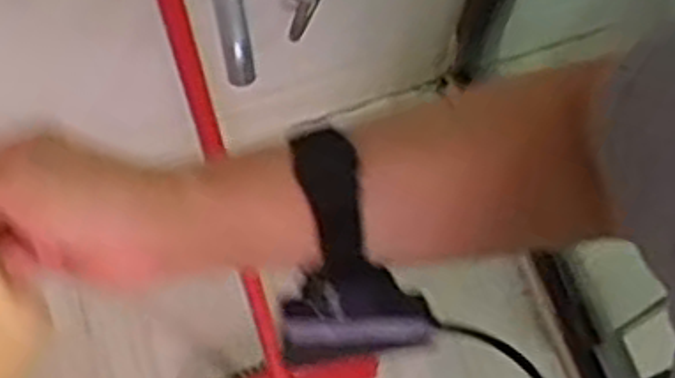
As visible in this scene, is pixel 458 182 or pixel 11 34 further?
pixel 11 34

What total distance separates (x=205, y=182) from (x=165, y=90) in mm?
699

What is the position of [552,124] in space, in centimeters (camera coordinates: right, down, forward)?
(8.9, -2.7, 42.8)

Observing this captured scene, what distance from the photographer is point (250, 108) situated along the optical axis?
1.37 meters

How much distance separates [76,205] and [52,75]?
64.9cm

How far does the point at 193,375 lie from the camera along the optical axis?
136.1cm

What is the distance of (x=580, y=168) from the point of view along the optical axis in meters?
0.43

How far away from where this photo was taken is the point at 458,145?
17.21 inches

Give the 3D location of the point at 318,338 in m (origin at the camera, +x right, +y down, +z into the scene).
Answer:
(-0.009, 0.067, 0.453)

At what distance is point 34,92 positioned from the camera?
3.427 feet

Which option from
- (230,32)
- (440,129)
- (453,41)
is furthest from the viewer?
(453,41)

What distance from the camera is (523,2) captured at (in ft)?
4.64

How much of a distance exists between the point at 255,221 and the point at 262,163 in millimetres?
26

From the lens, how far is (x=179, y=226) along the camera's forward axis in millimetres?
440

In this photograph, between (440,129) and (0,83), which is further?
(0,83)

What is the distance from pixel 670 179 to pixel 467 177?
107 mm

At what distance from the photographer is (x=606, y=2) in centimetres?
145.9

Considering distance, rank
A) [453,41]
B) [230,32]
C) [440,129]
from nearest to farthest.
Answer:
1. [440,129]
2. [230,32]
3. [453,41]

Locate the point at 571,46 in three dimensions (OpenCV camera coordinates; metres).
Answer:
(0.353, -0.217, 1.543)

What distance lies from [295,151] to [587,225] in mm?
132

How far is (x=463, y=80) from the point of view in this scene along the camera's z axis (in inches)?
60.74

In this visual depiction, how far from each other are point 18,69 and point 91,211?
635 mm
